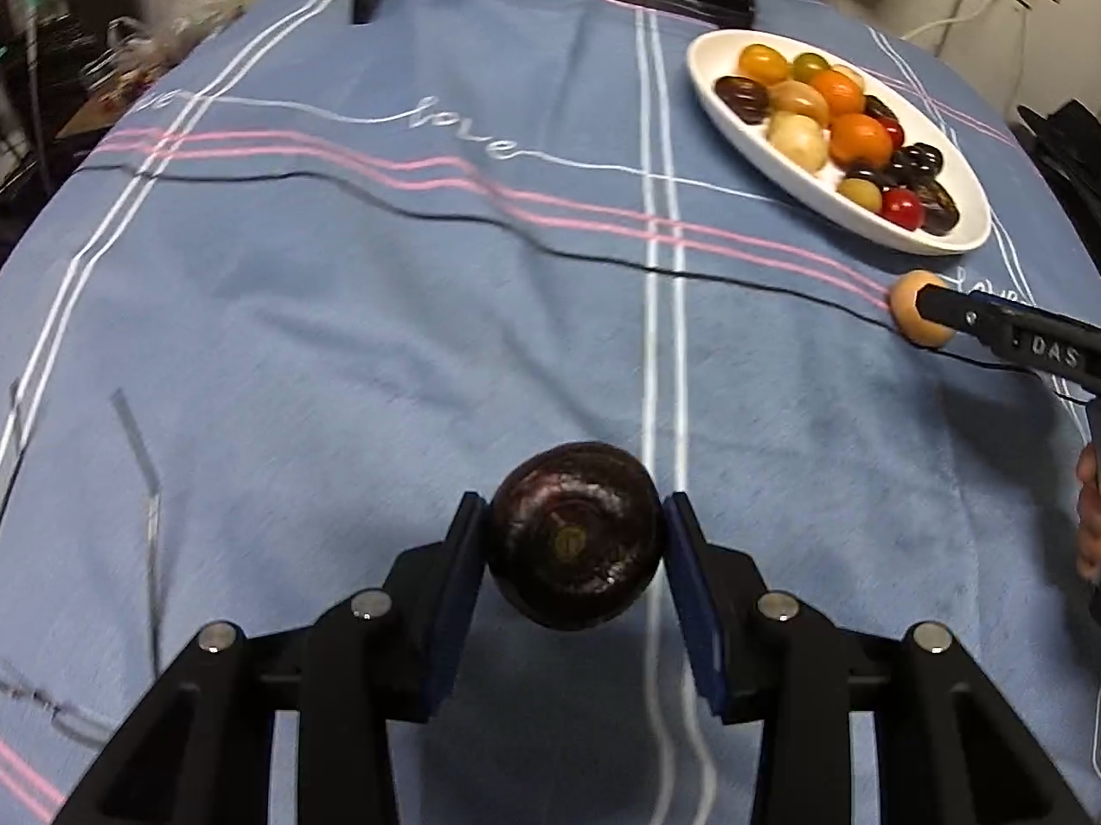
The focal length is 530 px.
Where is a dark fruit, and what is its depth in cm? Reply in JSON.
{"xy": [574, 524], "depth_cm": 10.8}
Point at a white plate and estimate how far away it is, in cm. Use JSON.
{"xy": [713, 52], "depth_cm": 34.1}
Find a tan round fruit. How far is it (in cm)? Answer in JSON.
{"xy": [916, 329], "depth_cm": 24.7}
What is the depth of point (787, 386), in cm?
22.7
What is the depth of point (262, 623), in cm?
14.0
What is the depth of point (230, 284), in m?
0.200
